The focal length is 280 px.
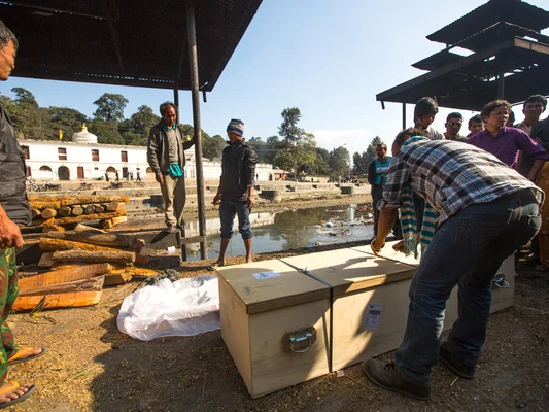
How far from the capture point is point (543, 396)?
1615 mm

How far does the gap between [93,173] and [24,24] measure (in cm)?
4037

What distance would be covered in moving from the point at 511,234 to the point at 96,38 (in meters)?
6.96

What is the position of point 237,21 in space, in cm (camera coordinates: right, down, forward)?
(-62, -306, 456)

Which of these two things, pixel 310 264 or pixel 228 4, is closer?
pixel 310 264

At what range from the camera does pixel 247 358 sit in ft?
5.27

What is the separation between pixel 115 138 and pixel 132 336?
226 ft

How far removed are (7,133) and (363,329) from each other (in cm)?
266

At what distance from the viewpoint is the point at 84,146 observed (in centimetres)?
3794

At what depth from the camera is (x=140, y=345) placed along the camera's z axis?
2.23 meters

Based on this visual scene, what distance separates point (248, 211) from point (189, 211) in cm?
1485

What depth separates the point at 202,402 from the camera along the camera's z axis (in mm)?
1626

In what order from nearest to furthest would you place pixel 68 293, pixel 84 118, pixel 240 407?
pixel 240 407, pixel 68 293, pixel 84 118

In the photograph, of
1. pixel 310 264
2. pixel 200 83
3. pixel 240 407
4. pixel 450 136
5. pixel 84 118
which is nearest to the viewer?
pixel 240 407

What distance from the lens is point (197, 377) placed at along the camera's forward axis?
6.07ft

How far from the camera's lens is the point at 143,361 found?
203 centimetres

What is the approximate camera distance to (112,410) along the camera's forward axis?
1580 mm

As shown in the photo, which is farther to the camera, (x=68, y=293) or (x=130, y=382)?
(x=68, y=293)

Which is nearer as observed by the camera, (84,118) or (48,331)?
(48,331)

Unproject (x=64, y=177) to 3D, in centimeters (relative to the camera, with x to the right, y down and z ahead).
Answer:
(-2831, -381, 3689)

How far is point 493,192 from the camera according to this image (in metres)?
1.43

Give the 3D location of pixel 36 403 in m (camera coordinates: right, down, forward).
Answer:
(-1.42, 1.18, 1.64)

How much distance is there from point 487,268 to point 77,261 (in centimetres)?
432
